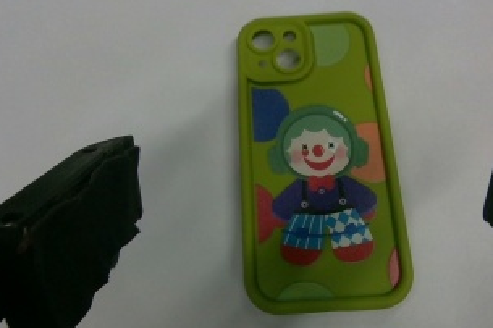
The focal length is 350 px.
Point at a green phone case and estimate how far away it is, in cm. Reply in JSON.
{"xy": [328, 262], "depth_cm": 15.8}
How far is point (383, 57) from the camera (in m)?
0.198
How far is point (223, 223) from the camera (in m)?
0.176
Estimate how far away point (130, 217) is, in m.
0.080
